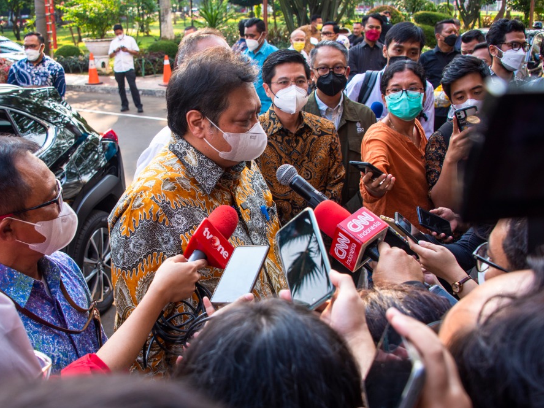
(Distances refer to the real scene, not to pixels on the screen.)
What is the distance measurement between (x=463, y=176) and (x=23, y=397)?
625 millimetres

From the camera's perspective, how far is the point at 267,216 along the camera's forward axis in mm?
2395

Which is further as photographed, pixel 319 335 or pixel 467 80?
pixel 467 80

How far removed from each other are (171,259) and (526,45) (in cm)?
619

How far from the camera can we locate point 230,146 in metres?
2.16

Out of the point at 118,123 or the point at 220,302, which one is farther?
the point at 118,123

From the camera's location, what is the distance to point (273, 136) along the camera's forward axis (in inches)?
133

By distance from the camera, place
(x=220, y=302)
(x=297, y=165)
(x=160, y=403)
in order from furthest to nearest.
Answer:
(x=297, y=165), (x=220, y=302), (x=160, y=403)

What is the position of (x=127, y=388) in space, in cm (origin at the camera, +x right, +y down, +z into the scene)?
(-15, 19, 54)

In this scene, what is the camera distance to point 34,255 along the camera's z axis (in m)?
1.90

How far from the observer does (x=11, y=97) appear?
3.60 meters

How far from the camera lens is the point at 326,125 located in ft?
11.4

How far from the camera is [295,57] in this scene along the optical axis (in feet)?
11.9

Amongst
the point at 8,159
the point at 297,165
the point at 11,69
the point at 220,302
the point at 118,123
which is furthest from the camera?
the point at 118,123

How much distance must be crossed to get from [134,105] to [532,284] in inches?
497

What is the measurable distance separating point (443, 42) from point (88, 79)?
38.8 feet

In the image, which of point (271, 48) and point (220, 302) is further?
point (271, 48)

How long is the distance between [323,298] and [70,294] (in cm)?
119

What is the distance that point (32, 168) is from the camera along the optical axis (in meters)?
1.85

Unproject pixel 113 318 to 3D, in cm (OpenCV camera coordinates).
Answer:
(-122, 88, 411)

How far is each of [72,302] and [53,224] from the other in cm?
30

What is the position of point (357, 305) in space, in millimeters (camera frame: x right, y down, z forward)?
(177, 211, 1160)

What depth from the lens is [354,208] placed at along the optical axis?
3.74 metres
